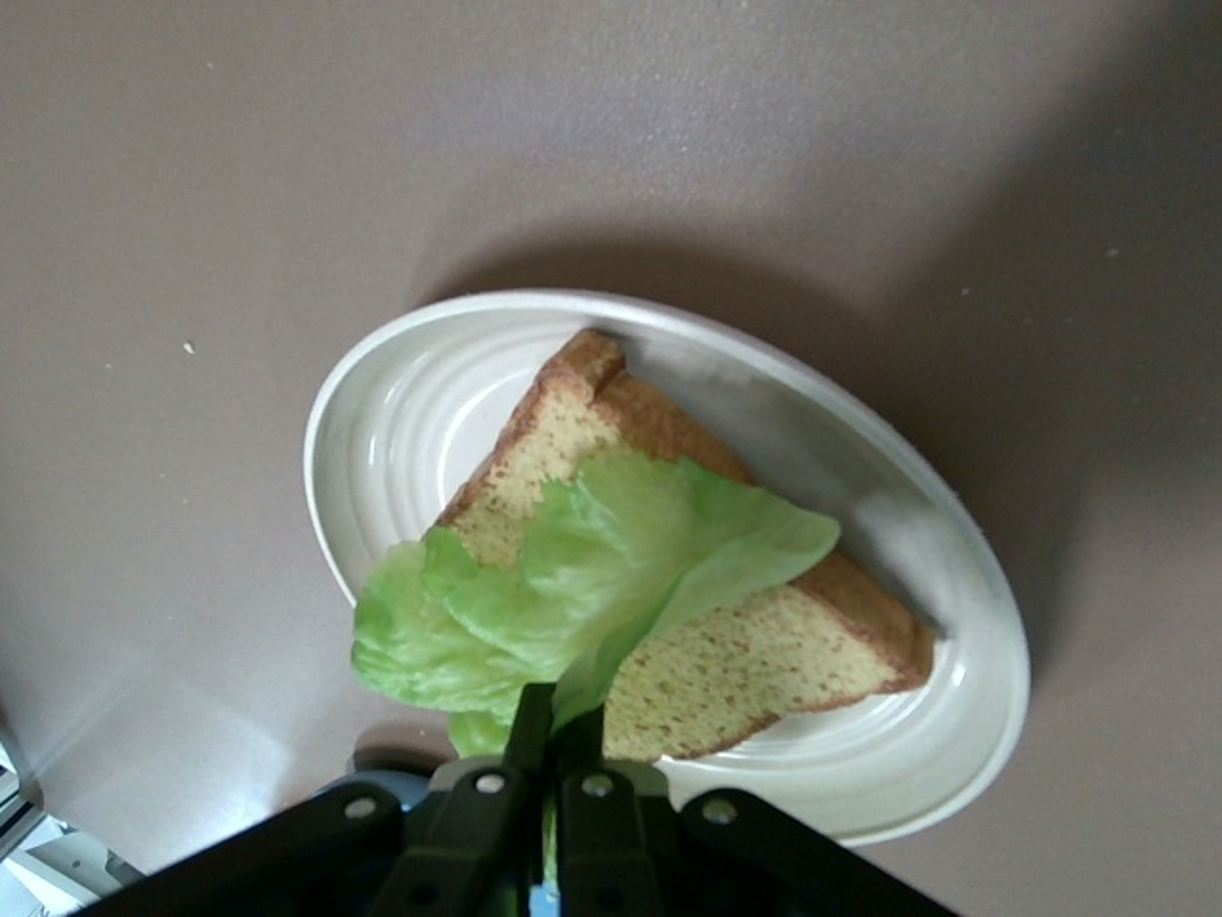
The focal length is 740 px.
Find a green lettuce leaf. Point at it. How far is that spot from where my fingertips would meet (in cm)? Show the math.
Where the fingertips would meet: at (566, 730), depth ≈ 16.4 cm
Green lettuce leaf: at (642, 543), depth ≈ 15.2 cm
Forward = object depth - fingertip depth = 15.2 - 16.4 = -1.2 cm
Right of the fingertips ≈ 1.6 cm
Down from the fingertips ≈ -4.3 cm
Total distance = √(forward² + right² + down²) = √((-1.2)² + 1.6² + (-4.3)²) = 4.7 cm
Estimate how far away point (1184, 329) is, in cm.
12.9
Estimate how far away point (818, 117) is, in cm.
13.2
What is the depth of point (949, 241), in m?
0.14
